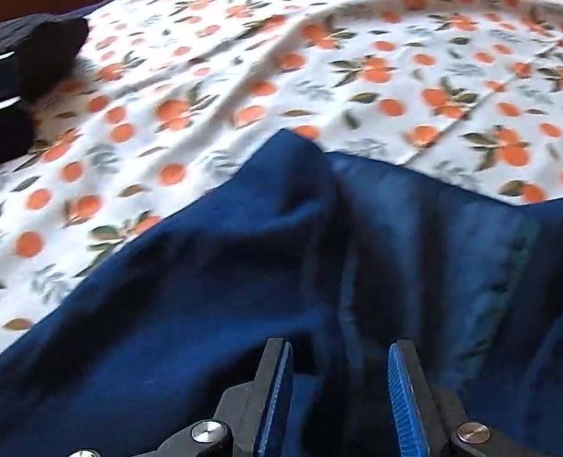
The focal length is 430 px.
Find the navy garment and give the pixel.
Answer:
[219,299]

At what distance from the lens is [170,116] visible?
275mm

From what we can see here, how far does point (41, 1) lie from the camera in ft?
2.55

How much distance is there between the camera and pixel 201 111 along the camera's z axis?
27.5 cm

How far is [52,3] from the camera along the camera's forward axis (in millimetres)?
800
